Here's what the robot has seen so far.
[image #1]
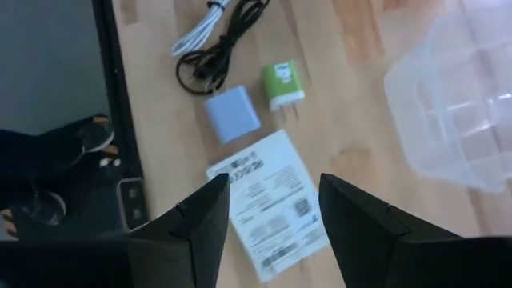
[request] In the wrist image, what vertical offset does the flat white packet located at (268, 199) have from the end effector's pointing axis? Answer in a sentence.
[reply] The flat white packet located at (268, 199) is 7 cm down.
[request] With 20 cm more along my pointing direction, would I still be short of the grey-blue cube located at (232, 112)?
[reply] No
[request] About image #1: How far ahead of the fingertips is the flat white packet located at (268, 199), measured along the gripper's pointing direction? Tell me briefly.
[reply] 11 cm ahead.
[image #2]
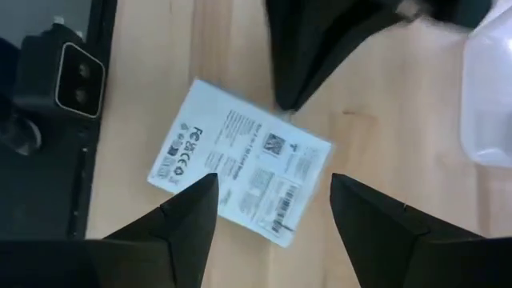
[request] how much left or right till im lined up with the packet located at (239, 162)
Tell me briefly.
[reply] About 2 cm to the left, I think.
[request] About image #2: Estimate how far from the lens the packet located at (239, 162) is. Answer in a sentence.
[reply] I'd say 18 cm.
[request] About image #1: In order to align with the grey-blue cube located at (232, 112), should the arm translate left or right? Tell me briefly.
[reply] Hmm, left.
